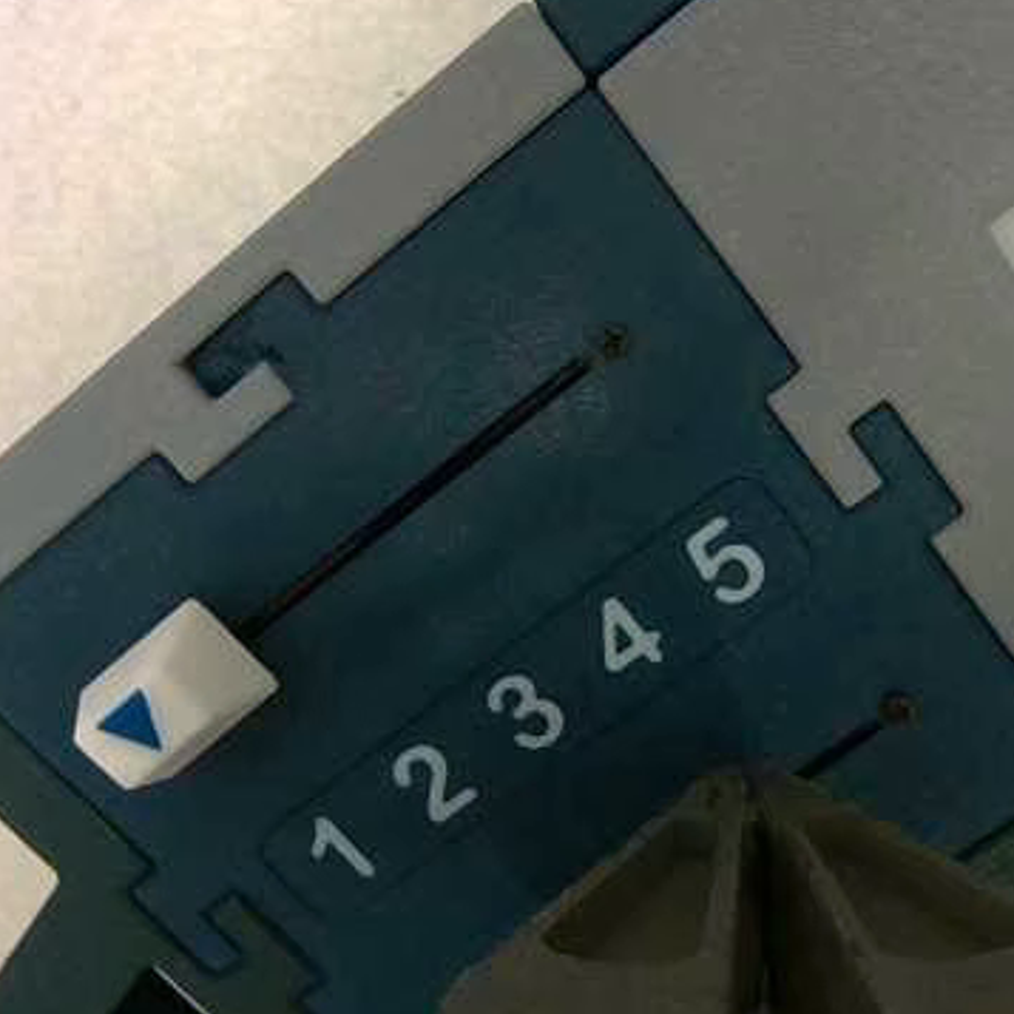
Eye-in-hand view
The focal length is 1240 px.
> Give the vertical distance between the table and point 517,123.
approximately 0.087 m
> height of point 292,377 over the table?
approximately 0.087 m
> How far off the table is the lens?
approximately 0.224 m
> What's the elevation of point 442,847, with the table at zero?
approximately 0.087 m
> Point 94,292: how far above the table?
approximately 0.000 m
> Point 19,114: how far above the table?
approximately 0.000 m
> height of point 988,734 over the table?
approximately 0.087 m
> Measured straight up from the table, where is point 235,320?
approximately 0.087 m
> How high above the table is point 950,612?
approximately 0.087 m
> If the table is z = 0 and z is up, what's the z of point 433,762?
approximately 0.087 m
